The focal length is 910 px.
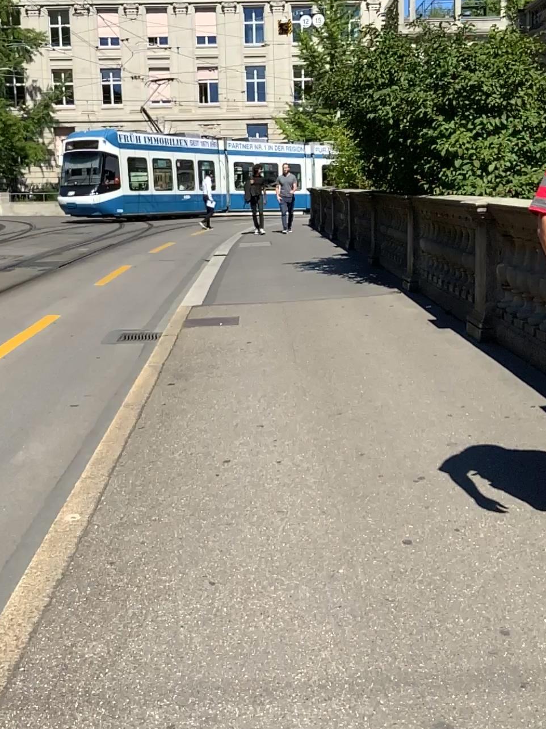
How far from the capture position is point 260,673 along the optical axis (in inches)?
98.3

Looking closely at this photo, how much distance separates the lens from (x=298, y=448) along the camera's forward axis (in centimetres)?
449

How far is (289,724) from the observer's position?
2.27 m

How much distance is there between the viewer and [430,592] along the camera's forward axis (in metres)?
2.91

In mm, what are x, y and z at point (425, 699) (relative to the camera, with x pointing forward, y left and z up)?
(2345, -391, -853)

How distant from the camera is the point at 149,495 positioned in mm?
3897

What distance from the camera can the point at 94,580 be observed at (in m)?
3.13

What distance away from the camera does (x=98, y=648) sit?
2671mm

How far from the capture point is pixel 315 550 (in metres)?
3.29

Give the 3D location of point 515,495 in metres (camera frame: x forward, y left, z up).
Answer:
(3.76, -1.00, -0.54)

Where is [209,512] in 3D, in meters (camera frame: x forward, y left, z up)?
(3.69, 0.26, -0.59)

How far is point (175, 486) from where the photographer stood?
13.1 ft
